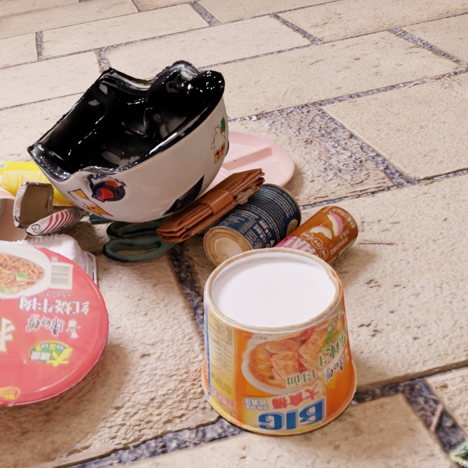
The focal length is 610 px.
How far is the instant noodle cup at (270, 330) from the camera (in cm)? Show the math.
Edges: (278, 248), (278, 435)
True span ~ 17.4 cm
Span in pixels = 435 - 248 = 187 px
Depth = focal length * true span / span in pixels = 610 * 17.4 / 187 = 56.8 cm
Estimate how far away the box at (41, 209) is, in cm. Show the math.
Edges: (12, 213), (84, 213)
True span ~ 9.7 cm
Span in pixels = 84 - 12 = 72 px
Depth = focal length * true span / span in pixels = 610 * 9.7 / 72 = 82.2 cm
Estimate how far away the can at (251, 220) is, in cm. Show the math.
Edges: (211, 262), (292, 196)
True span ~ 12.7 cm
Span in pixels = sqrt((292 - 211)**2 + (262 - 196)**2) = 104 px
Depth = focal length * true span / span in pixels = 610 * 12.7 / 104 = 74.5 cm
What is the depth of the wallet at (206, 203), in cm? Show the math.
Edges: (163, 240), (263, 171)
True span ~ 14.9 cm
Span in pixels = sqrt((263 - 163)**2 + (240 - 171)**2) = 121 px
Depth = focal length * true span / span in pixels = 610 * 14.9 / 121 = 75.1 cm
